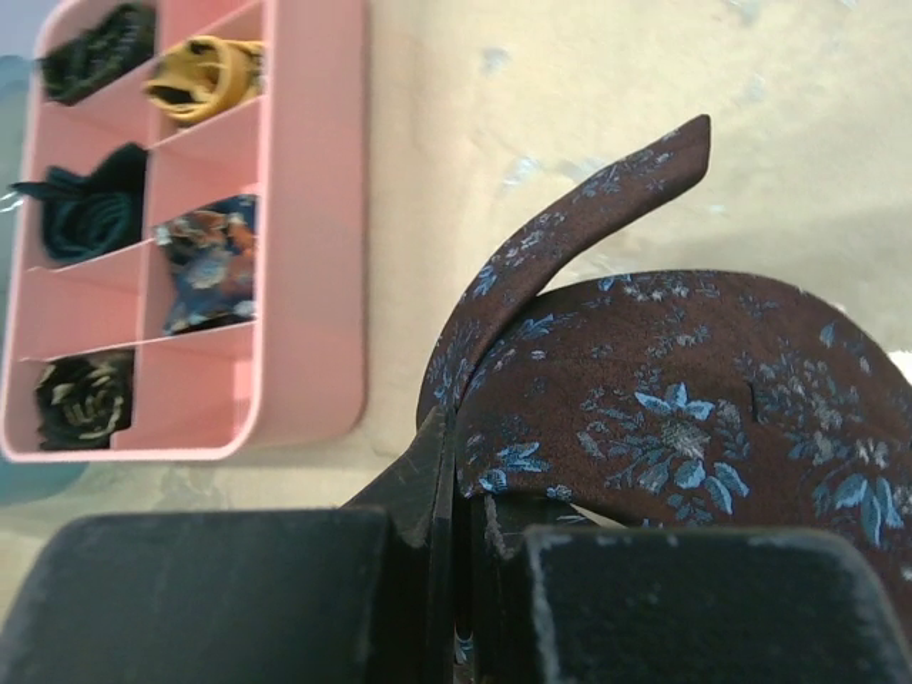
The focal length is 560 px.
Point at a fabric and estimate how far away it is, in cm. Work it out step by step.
Location: (207, 242)
Endpoints: (205, 207), (215, 325)
Size in the image = sqrt((215 - 205)**2 + (325 - 207)**2) = 118 px
True size ~ 5.8 cm
Distance = focal length * true size / size in the image = 560 * 5.8 / 118 = 27.5 cm
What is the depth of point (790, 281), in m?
0.219
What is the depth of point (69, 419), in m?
0.359
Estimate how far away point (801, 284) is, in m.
0.217
